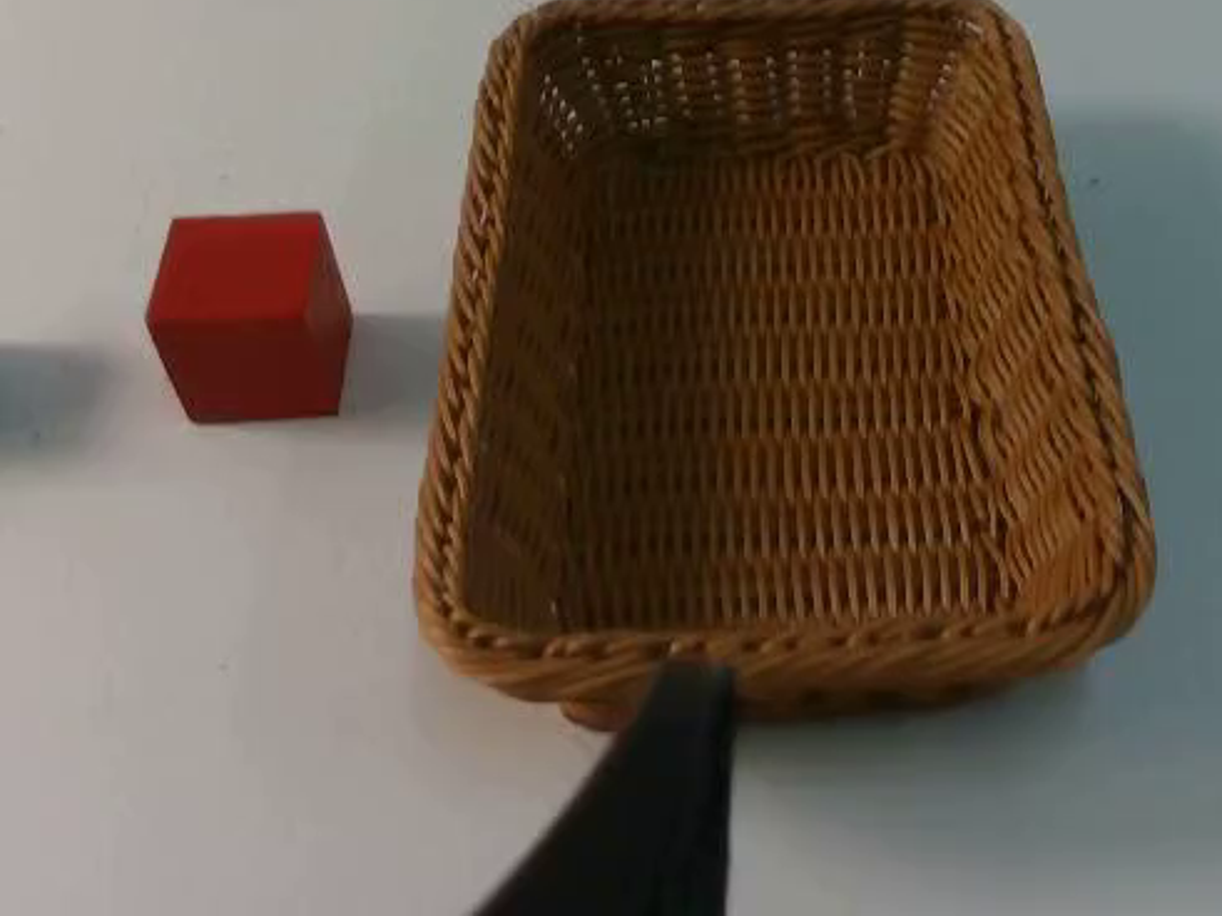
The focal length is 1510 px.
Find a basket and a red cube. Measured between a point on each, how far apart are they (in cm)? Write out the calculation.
Basket: at (782, 419), depth ≈ 51.6 cm
Red cube: at (252, 319), depth ≈ 48.7 cm
Gap across the image ≈ 17.2 cm
Depth gap = 51.6 - 48.7 = 2.9 cm
Total distance = √(gap across the image² + depth gap²) = √(17.2² + 2.9²) = 17.4 cm
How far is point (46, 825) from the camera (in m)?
0.424
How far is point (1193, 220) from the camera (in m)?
0.587
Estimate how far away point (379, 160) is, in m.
0.615
